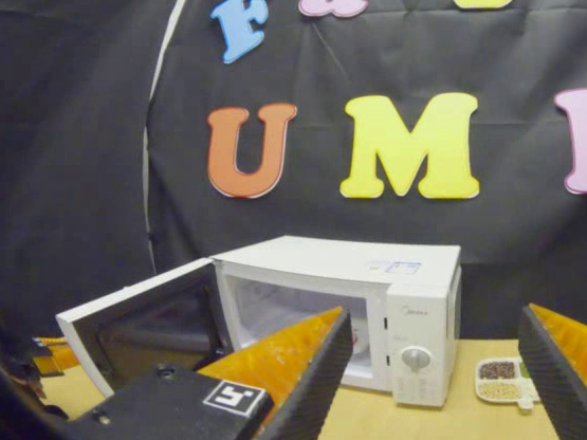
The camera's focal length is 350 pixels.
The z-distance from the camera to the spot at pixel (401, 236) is 32 in.
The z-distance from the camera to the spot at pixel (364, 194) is 34 in.
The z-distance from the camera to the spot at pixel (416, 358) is 16 in.
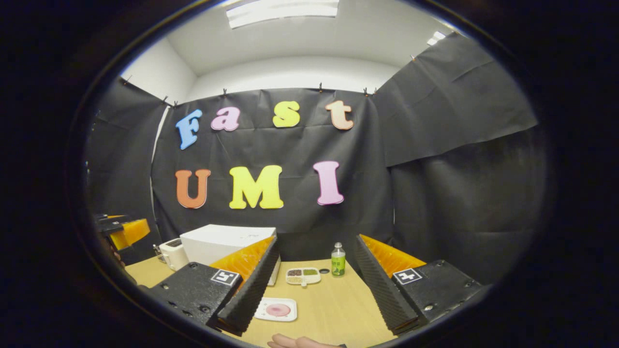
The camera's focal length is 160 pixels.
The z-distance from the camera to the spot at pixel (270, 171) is 38 in.
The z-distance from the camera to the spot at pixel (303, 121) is 41 in.
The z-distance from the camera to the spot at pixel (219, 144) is 38 in.
